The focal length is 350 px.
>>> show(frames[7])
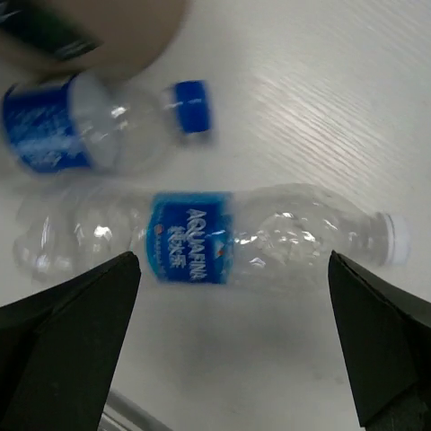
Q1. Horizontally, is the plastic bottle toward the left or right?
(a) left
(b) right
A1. a

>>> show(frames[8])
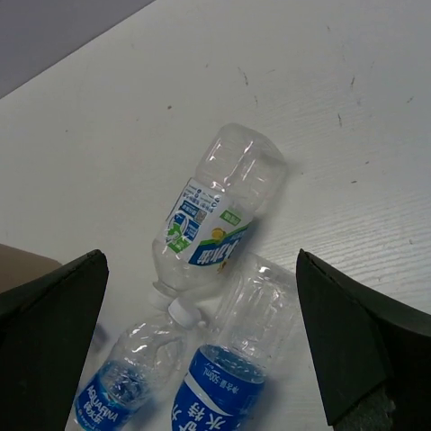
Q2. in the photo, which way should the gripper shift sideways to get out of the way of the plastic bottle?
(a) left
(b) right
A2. b

